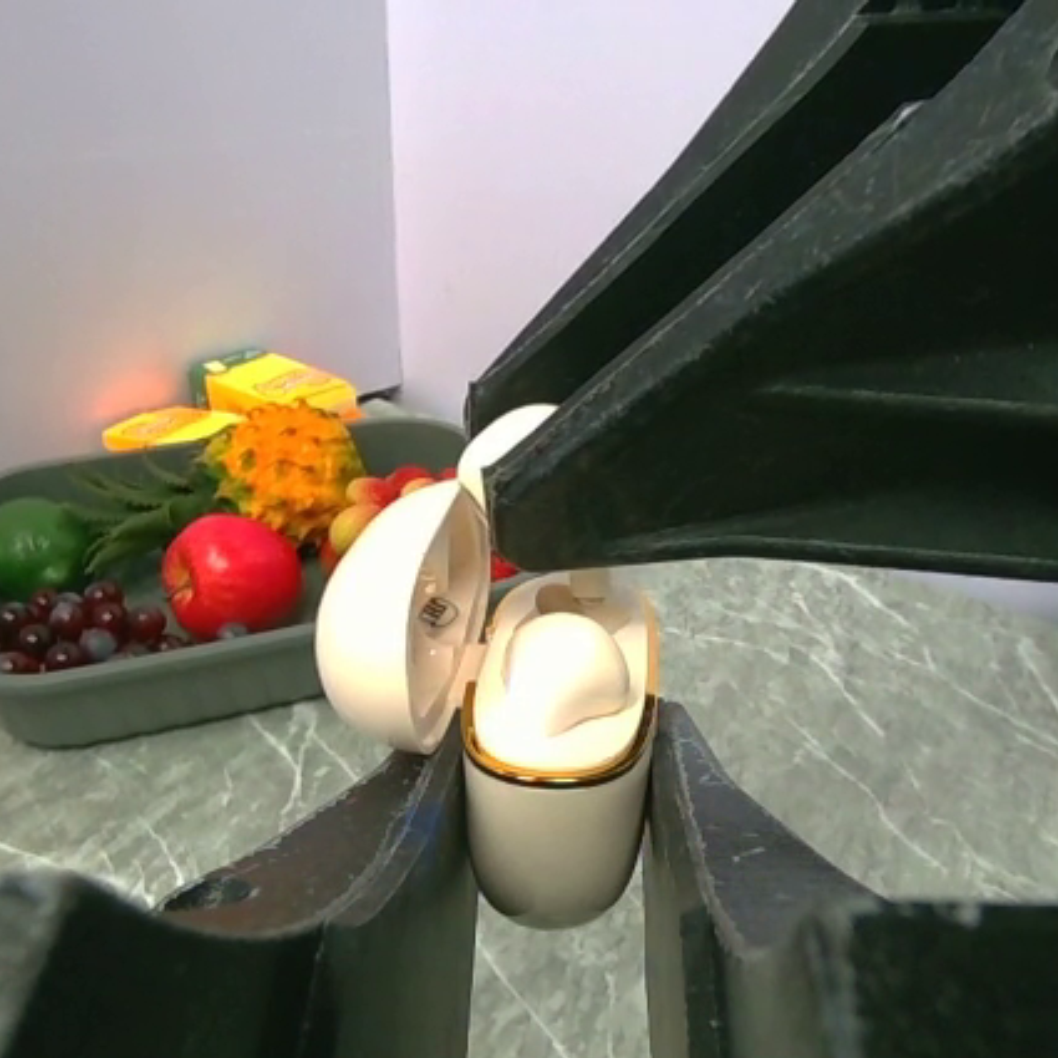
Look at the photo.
What is the real-world size of the lid at (402, 611) at its longest? A rough figure will do. Write numbers in words. -> three centimetres
Please report the distance between the lens and the lid at (402, 611). A rough figure will do. Write numbers in words. -> ten centimetres
What distance separates the lid at (402, 611) from the charging case at (551, 683)? A rough figure will do. Write numbers in words. -> two centimetres
